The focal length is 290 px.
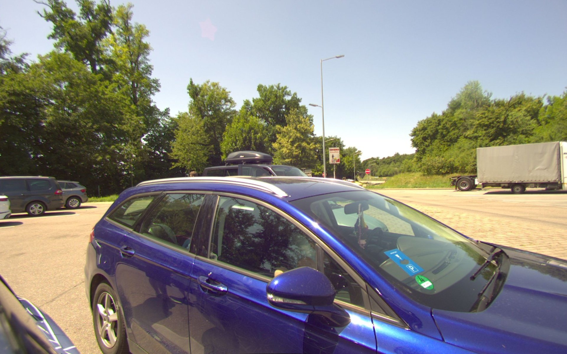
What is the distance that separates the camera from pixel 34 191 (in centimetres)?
1268

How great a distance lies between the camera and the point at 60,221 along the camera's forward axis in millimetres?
10930

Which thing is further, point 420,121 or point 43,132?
point 420,121

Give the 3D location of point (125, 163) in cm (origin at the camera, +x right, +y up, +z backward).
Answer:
(-1495, 115, -2878)

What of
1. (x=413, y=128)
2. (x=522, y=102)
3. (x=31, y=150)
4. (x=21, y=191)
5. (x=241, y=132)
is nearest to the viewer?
(x=21, y=191)

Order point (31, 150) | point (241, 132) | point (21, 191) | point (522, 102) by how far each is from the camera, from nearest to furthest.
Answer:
point (21, 191) → point (31, 150) → point (241, 132) → point (522, 102)

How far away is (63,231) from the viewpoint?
8868 millimetres

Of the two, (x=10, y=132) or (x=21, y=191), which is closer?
(x=21, y=191)

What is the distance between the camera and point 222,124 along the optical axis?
50114mm

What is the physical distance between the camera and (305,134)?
2546cm

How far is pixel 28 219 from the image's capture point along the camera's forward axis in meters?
11.8

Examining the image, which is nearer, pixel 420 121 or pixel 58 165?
pixel 58 165

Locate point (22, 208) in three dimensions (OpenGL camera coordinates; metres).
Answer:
(-10.77, -1.31, -12.38)

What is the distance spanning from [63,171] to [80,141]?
7.20 meters

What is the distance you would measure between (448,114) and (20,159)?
5535 centimetres

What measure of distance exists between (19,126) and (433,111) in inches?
2044

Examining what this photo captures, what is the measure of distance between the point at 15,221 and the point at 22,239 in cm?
481

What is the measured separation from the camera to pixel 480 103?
138ft

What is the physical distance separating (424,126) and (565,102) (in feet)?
52.8

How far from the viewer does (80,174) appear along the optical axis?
2689 cm

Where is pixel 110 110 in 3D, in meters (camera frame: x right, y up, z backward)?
(-17.23, 6.47, -30.03)

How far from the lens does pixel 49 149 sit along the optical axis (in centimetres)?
2439

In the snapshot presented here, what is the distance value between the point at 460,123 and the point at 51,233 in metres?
52.7
